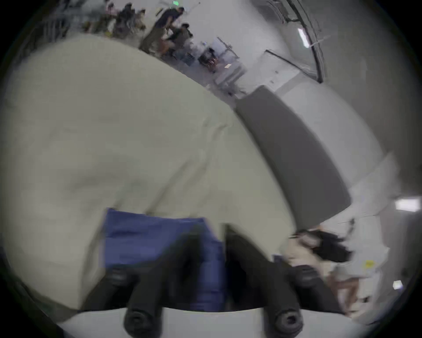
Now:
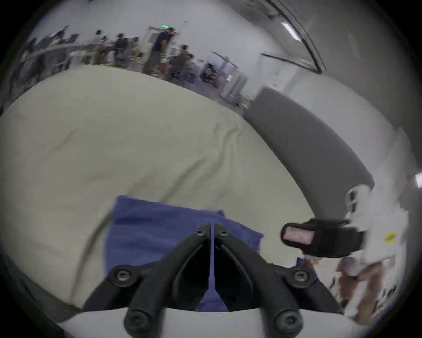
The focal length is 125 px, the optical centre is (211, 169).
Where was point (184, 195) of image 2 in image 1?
[171, 201]
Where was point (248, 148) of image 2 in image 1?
[234, 148]
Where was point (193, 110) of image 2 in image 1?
[186, 100]
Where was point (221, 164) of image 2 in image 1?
[207, 166]
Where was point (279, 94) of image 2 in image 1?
[275, 96]
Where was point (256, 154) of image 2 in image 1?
[241, 155]
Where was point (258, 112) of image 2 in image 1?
[250, 110]
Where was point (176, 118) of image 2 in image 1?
[167, 111]
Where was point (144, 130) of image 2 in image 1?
[134, 124]
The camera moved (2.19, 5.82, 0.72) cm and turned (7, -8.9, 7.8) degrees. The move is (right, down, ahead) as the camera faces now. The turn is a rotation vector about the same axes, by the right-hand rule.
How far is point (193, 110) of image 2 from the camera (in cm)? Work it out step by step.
Same point in image 1: (186, 100)
Lens distortion: too large to triangulate
Depth by eye ≈ 68.6 cm
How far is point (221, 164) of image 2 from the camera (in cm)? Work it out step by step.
Same point in image 1: (207, 166)
Lens distortion: small
Without the rotation = (207, 166) rotated by (-7, 8.9, -7.8) degrees = (227, 181)
Parallax in y = 181 − 164 = 17 px
Pixels from centre = 181 − 169 = 12 px
Depth = (focal length × move down − pixels from centre × move ahead) / parallax = (125 × 5.82 − 12 × 0.72) / 17 = (727.5 − 8.64) / 17 = 718.86 / 17 = 42.3 cm
